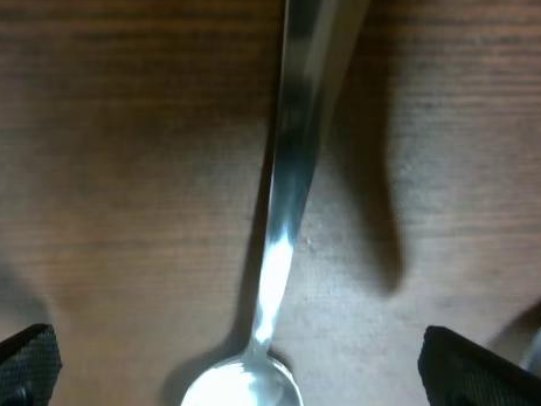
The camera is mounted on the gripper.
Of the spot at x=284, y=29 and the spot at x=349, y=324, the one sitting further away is the spot at x=349, y=324.
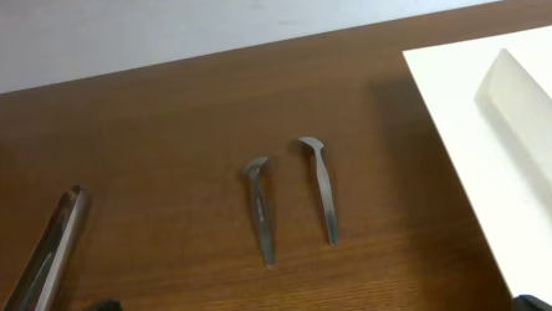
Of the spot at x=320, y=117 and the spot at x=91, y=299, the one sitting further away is the spot at x=320, y=117.
